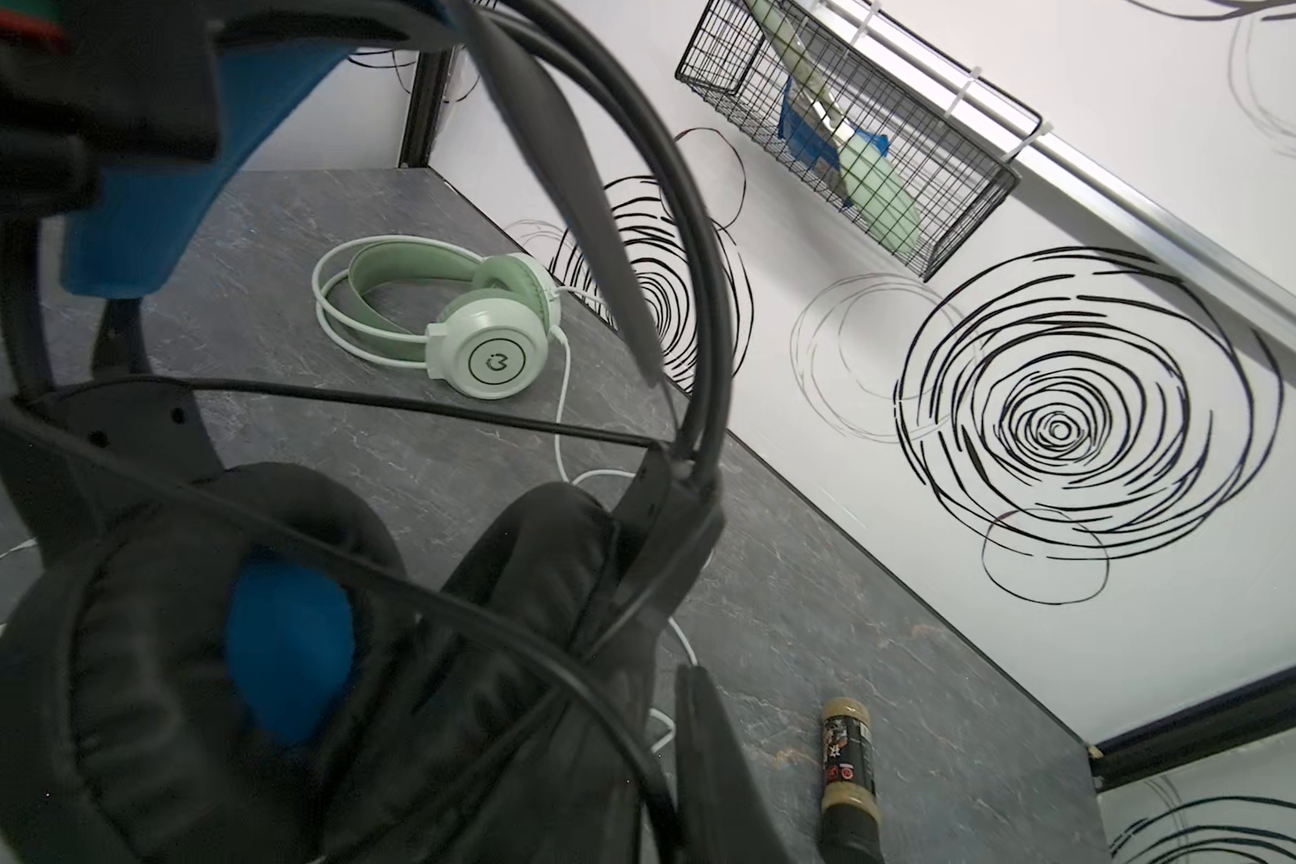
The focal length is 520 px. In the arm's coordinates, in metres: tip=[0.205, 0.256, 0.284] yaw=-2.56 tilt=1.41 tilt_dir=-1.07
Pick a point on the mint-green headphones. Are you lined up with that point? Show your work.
Mint-green headphones: pixel (483, 335)
Where the gripper would land, going straight down: below the image
Gap right in the image ≈ -0.070 m
Gap up in the image ≈ 0.354 m
Image right, in the arm's axes = (cos(yaw), sin(yaw)) = (cos(-2.56), sin(-2.56)) = (-0.836, -0.549)
Image up, in the arm's axes = (-sin(yaw), cos(yaw)) = (0.549, -0.836)
Move = gap right · image right + gap up · image up = -0.070 · (-0.836, -0.549) + 0.354 · (0.549, -0.836) = (0.253, -0.258) m
New position = tip + move = (0.205, 0.256) + (0.253, -0.258) = (0.458, -0.002) m
Distance to move = √(0.253² + (-0.258)²) = 0.361 m
Lined up (within 0.02 m)? 0.361 ≥ 0.02, so no
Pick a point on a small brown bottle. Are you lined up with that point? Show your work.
Small brown bottle: pixel (847, 771)
Where the gripper would land, going straight down: below the image
Gap right in the image ≈ 0.283 m
Gap up in the image ≈ 0.107 m
Image right, in the arm's axes = (cos(yaw), sin(yaw)) = (cos(-2.56), sin(-2.56)) = (-0.836, -0.549)
Image up, in the arm's axes = (-sin(yaw), cos(yaw)) = (0.549, -0.836)
Move = gap right · image right + gap up · image up = 0.283 · (-0.836, -0.549) + 0.107 · (0.549, -0.836) = (-0.178, -0.245) m
New position = tip + move = (0.205, 0.256) + (-0.178, -0.245) = (0.027, 0.011) m
Distance to move = √((-0.178)² + (-0.245)²) = 0.303 m
Lined up (within 0.02 m)? 0.303 ≥ 0.02, so no
